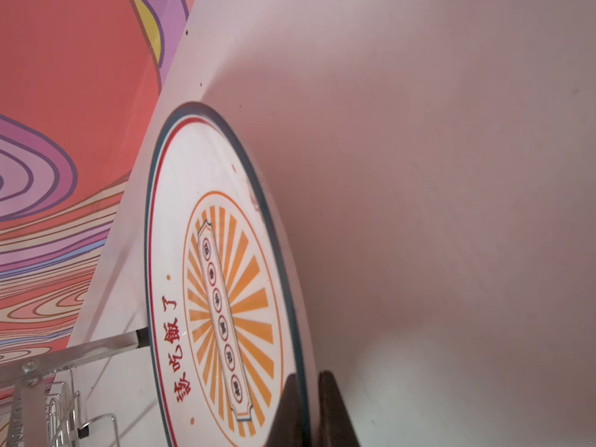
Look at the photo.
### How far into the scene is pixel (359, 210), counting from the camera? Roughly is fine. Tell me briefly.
Roughly 11 centimetres.

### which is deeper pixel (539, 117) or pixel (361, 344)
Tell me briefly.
Probably pixel (361, 344).

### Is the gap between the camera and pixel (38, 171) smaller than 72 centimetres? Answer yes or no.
yes

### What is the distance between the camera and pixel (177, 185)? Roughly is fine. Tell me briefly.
19 centimetres from the camera.

